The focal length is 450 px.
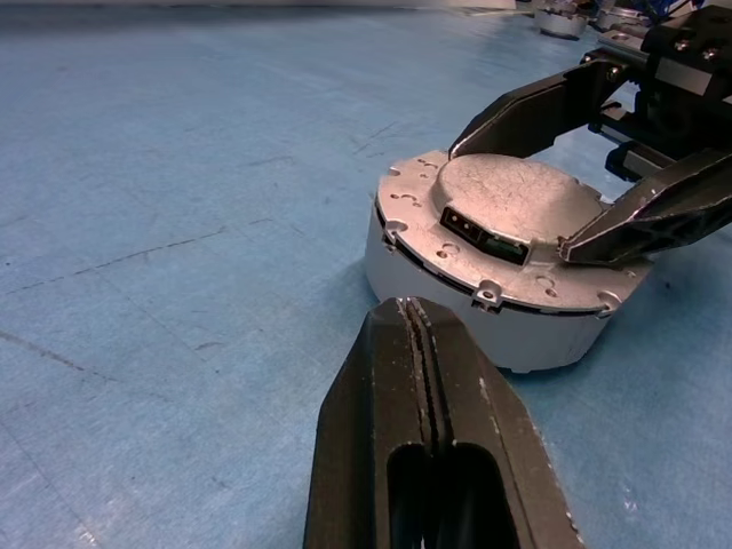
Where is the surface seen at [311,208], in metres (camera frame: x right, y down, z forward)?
(-0.026, -0.035, 0.215)

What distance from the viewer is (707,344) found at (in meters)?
0.180

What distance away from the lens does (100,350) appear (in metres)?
0.133

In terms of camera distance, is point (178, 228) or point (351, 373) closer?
point (351, 373)

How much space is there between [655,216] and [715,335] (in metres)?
0.096

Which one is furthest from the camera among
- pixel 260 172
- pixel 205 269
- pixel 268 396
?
pixel 260 172

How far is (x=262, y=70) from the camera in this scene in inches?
15.58

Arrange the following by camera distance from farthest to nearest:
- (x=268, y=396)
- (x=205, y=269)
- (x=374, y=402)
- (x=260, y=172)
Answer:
(x=260, y=172), (x=205, y=269), (x=268, y=396), (x=374, y=402)

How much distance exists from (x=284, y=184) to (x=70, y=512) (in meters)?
0.167

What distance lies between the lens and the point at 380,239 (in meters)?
0.148

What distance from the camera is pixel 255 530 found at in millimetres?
102

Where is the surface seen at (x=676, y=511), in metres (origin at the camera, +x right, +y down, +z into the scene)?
(0.085, 0.063, 0.121)

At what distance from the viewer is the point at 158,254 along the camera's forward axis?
172 millimetres

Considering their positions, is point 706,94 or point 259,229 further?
point 259,229

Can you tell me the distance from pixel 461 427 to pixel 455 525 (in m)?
0.014

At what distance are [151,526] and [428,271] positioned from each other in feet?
0.314

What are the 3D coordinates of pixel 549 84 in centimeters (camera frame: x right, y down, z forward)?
(7.1, -7.7, 17.1)

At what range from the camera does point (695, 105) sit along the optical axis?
154mm

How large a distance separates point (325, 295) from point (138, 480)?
8.4cm

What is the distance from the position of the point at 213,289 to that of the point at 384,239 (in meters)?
0.065

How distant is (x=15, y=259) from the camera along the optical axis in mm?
159

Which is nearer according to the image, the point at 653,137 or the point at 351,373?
the point at 351,373

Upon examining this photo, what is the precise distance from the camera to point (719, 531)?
119 millimetres
